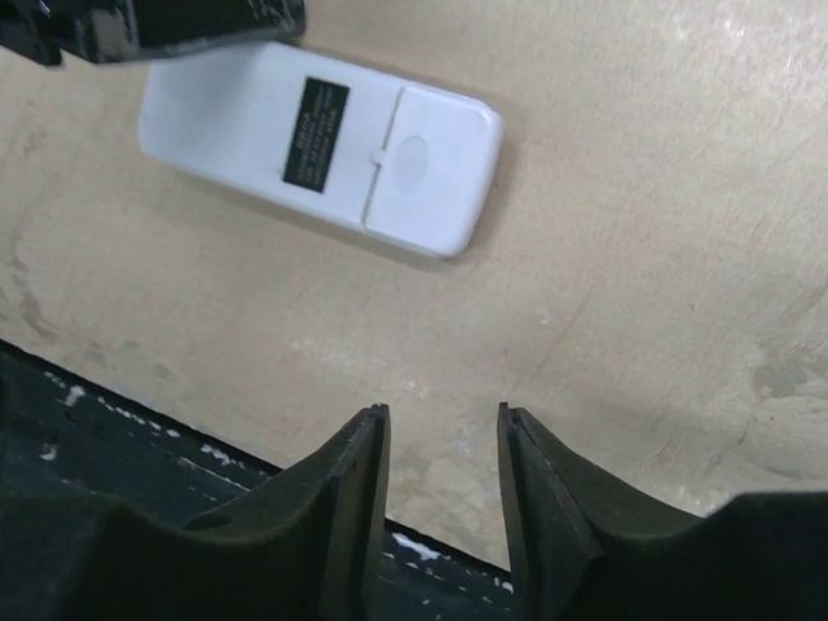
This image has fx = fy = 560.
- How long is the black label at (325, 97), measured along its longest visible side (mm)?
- approximately 36mm
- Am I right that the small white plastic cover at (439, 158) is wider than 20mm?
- yes
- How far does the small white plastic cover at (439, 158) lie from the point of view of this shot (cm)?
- approximately 18.4cm
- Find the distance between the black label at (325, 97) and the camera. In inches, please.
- approximately 7.5in
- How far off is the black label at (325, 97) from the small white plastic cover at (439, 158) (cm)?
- approximately 4.6cm
